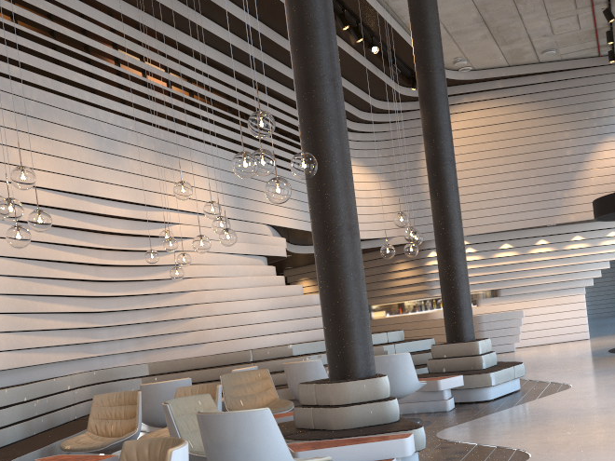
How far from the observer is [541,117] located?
18372 millimetres

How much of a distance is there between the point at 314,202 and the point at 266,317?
5.61 meters

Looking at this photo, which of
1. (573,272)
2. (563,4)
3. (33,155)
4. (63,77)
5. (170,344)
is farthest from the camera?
(573,272)

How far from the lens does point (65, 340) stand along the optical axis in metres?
9.34

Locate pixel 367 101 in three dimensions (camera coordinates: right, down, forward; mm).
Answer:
(1253, -2623, 17510)

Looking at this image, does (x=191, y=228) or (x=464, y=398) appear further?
(x=191, y=228)

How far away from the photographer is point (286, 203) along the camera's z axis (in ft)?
48.0

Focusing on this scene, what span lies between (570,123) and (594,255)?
10.5ft

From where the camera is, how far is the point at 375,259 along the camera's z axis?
66.1ft

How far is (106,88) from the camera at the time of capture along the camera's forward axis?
33.0 ft

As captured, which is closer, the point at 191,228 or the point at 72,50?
the point at 72,50

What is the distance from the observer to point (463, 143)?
18.5 metres

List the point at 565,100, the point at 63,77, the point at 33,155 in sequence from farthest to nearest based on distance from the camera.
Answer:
the point at 565,100 > the point at 63,77 > the point at 33,155

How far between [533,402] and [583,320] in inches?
443

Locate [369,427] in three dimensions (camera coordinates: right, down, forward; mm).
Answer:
(463, 1464, 6006)

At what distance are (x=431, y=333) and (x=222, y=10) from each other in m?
9.93

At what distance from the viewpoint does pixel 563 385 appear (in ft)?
34.0

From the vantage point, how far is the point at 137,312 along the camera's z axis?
35.3ft

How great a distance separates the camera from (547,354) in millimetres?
16032

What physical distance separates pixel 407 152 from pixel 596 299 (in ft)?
60.2

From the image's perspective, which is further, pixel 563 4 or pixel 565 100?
pixel 565 100

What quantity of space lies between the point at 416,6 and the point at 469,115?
7994mm

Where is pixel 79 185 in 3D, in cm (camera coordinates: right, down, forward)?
(-249, -47, 923)
